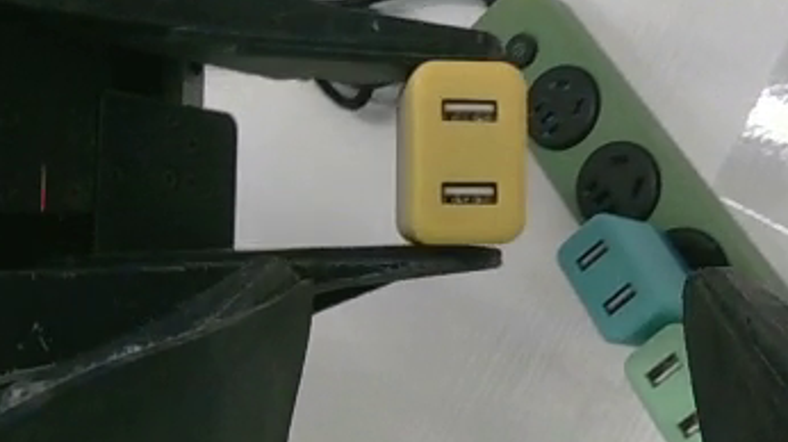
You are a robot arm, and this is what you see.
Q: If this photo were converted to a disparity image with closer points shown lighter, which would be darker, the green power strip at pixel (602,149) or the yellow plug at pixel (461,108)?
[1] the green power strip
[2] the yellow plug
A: 1
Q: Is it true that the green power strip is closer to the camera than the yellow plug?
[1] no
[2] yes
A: 1
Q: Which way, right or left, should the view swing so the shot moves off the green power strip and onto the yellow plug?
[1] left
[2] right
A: 1
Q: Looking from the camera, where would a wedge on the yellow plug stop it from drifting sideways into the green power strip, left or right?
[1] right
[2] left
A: 1
